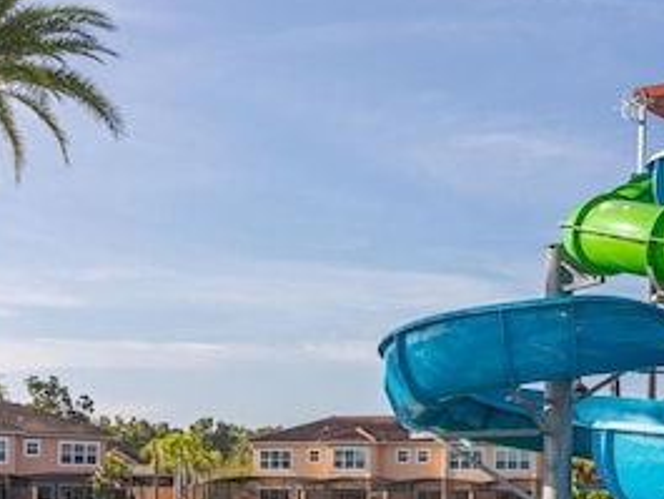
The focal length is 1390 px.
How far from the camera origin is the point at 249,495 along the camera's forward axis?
79.5m

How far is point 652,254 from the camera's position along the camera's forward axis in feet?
57.0

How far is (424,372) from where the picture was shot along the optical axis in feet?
64.8

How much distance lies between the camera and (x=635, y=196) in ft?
65.4

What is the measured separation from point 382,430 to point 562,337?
6000 centimetres

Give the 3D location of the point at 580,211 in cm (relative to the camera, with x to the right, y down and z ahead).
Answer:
(336, -51, 1879)

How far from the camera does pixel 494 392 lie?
20700 millimetres

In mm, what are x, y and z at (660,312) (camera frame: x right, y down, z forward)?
(4637, 875, 19405)

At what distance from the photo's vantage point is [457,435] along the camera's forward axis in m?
21.6

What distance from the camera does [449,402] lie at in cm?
2128

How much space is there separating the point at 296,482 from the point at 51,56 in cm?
5254

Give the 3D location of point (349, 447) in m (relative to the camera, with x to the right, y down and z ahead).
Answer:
(0.96, 10.89, 76.42)

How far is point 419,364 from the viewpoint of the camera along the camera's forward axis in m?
19.8

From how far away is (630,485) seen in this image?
16.8m
